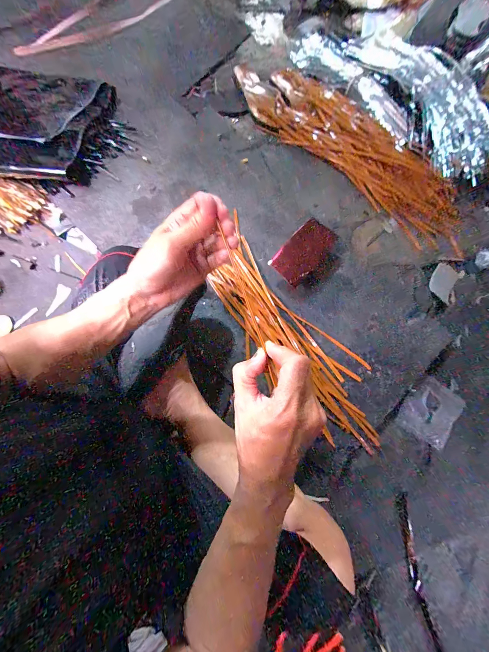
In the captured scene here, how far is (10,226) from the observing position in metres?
0.68

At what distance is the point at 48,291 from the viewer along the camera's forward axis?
0.63m

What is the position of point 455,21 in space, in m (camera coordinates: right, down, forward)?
(0.630, -0.911, 0.810)

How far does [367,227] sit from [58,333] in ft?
2.32

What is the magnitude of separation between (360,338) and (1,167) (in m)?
0.97

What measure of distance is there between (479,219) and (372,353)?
47.1cm

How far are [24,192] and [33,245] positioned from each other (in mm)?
144

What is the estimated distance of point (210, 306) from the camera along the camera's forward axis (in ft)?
2.04

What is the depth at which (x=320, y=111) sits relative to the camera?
769 mm

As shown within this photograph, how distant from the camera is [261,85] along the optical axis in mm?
816

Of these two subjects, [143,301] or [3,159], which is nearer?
[143,301]

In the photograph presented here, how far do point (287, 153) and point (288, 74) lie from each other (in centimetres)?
26.0

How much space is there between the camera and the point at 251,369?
0.26 m

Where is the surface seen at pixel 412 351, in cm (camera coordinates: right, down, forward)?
(36.7, 5.7, 59.2)

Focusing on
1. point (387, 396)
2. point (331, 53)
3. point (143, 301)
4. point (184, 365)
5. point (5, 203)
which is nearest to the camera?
point (143, 301)

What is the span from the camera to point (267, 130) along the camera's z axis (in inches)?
30.76

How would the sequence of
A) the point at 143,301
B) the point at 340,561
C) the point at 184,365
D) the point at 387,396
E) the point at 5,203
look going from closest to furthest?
1. the point at 143,301
2. the point at 340,561
3. the point at 184,365
4. the point at 387,396
5. the point at 5,203

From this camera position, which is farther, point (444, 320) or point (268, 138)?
point (268, 138)

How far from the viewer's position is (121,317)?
30.2 centimetres

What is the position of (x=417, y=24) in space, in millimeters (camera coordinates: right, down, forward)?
(545, -951, 855)

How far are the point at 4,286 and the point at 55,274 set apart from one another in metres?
0.11

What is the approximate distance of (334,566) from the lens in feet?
1.17

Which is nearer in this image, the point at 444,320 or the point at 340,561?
the point at 340,561
